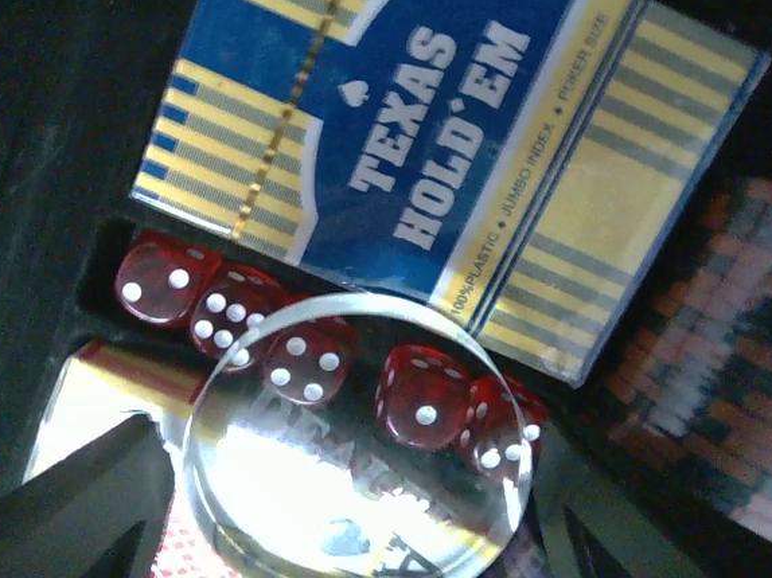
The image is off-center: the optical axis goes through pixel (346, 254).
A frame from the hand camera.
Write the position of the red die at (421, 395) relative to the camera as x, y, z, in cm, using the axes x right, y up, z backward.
[1.4, -2.7, -10.0]

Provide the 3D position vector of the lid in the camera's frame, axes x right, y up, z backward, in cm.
[-0.6, -4.2, -9.9]

